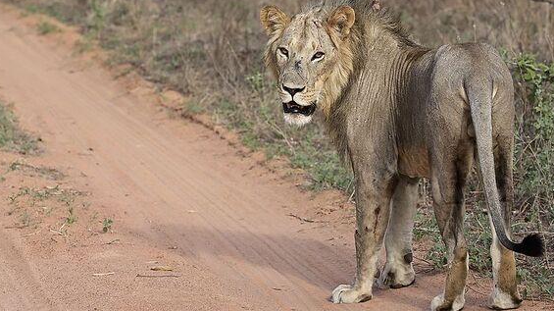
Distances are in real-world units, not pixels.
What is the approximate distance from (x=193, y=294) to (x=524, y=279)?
1.91 metres

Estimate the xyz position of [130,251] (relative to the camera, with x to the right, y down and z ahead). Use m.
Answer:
(-0.97, 0.64, 14.50)

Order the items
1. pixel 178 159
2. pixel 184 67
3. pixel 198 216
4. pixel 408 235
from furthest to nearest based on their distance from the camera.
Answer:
pixel 184 67 > pixel 178 159 > pixel 198 216 > pixel 408 235

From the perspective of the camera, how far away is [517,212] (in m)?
15.0

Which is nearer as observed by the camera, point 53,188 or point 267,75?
point 53,188

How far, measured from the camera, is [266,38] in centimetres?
2556

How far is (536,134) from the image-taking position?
50.8ft

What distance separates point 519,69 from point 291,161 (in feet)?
9.71

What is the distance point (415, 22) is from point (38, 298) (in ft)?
48.4

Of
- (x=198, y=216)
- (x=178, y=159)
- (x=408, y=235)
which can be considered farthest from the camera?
(x=178, y=159)

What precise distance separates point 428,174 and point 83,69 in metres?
14.2

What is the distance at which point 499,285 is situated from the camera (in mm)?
11457

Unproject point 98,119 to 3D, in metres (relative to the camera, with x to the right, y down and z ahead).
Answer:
(-1.80, -0.37, 22.07)

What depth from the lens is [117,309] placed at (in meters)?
12.1

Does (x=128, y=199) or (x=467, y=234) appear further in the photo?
(x=128, y=199)

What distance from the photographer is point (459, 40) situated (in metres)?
16.9

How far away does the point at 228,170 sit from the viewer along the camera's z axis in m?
19.0

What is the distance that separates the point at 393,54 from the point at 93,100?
11.1 metres

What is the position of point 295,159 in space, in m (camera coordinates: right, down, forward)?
(0.16, 0.03, 18.58)

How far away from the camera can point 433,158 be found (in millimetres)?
11286

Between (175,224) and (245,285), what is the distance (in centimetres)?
298

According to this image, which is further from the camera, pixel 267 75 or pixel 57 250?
pixel 267 75

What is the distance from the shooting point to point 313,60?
12.3 meters
